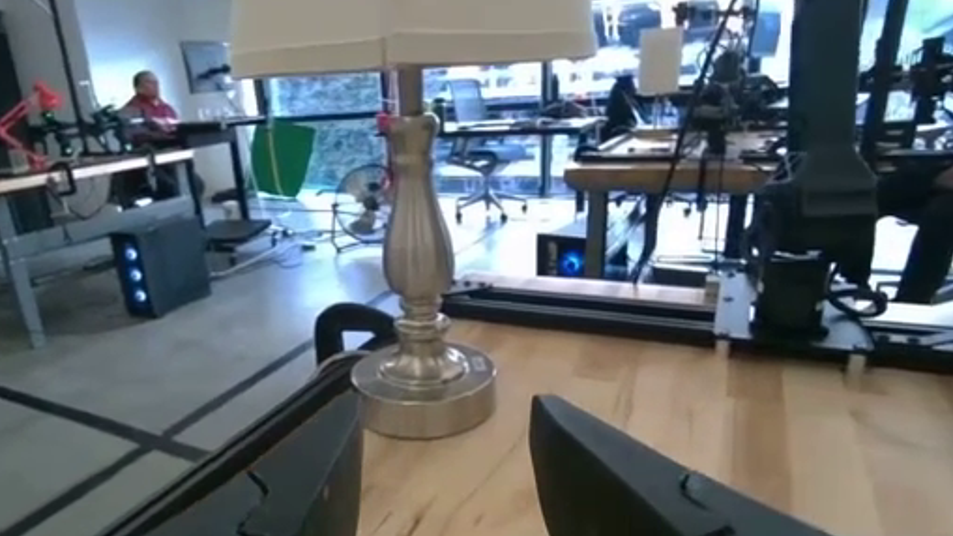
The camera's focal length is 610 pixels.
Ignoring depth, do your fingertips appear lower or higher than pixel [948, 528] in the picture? higher
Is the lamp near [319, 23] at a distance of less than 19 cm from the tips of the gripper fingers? no
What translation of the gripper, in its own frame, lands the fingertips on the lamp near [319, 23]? left by 5.3 cm; up by 9.5 cm; forward by 27.4 cm
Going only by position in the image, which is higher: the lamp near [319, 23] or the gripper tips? the lamp near [319, 23]
